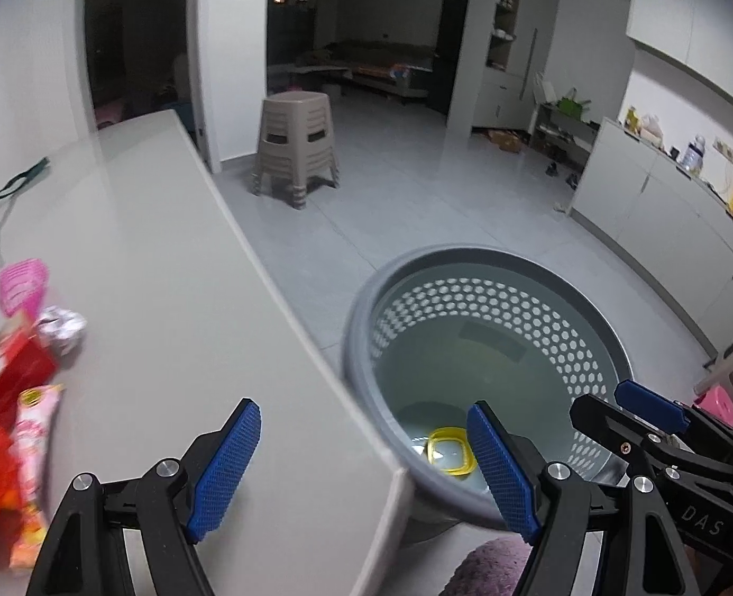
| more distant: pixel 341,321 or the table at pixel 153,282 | pixel 341,321 |
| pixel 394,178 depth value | 2.08 meters |
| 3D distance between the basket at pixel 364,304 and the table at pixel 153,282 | 0.17 meters |
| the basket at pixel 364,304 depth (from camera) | 0.24 meters |
